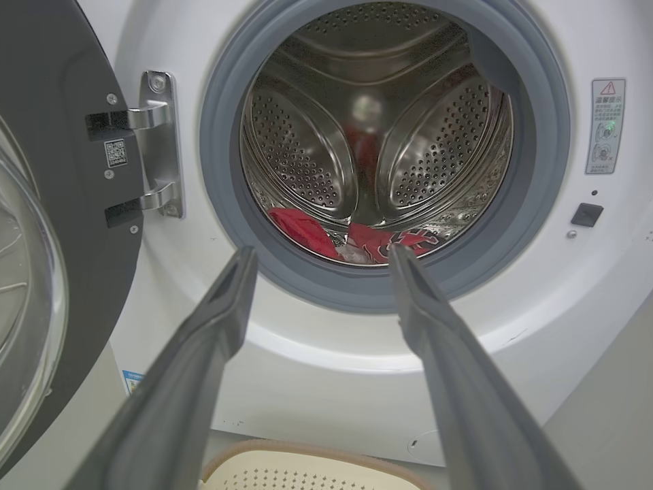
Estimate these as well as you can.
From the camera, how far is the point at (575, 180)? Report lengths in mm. roughly 303 millimetres
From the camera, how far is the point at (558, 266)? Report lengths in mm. roughly 349 millimetres
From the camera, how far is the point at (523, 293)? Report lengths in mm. roughly 373 millimetres
